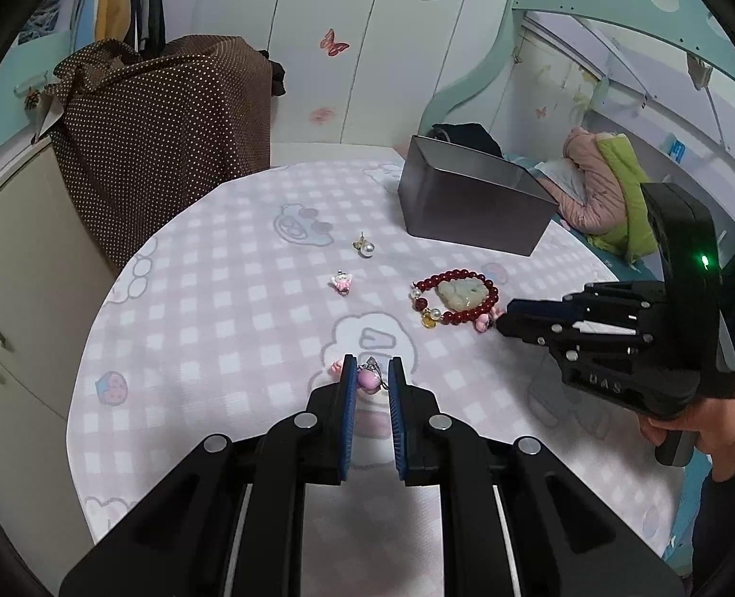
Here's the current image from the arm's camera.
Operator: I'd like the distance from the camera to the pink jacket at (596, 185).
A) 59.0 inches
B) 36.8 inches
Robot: B)
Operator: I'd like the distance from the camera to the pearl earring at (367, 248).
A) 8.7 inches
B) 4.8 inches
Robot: A)
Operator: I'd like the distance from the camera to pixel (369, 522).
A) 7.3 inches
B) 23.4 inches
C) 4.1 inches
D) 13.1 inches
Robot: C)
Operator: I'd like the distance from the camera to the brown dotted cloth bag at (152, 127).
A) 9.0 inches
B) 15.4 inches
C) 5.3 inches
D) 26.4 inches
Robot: B)
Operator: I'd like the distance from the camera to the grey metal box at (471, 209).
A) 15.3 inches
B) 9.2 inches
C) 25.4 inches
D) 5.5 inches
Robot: B)
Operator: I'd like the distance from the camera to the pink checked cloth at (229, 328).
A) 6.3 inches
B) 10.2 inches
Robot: A)
